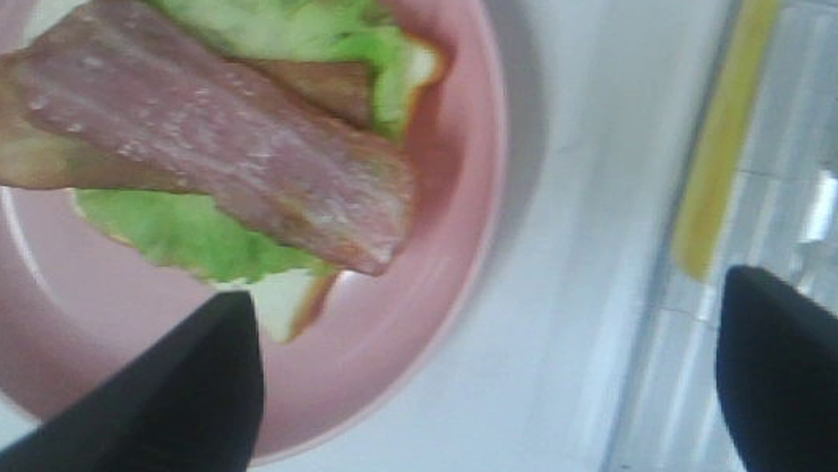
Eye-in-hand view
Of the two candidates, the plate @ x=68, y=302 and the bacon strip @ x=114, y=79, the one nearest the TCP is the bacon strip.
